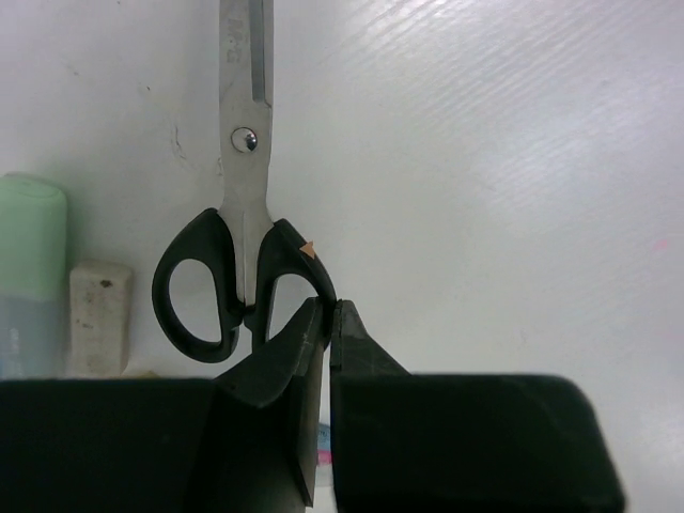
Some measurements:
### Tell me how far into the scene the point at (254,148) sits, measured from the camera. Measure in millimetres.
Relative to the camera, the point at (254,148) sits at a depth of 117 millimetres.

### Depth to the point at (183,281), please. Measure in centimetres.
The distance between the lens and the point at (183,281) is 17.7 centimetres.

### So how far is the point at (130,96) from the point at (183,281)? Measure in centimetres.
In the real scene, the point at (130,96) and the point at (183,281) are separated by 7.4 centimetres, point to point.

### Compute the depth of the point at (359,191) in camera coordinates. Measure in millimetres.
In this image, the depth of the point at (359,191) is roughly 163 millimetres.

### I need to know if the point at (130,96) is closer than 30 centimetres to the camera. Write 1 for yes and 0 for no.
1

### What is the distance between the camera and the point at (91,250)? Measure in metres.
In this image, the depth of the point at (91,250) is roughly 0.168 metres.

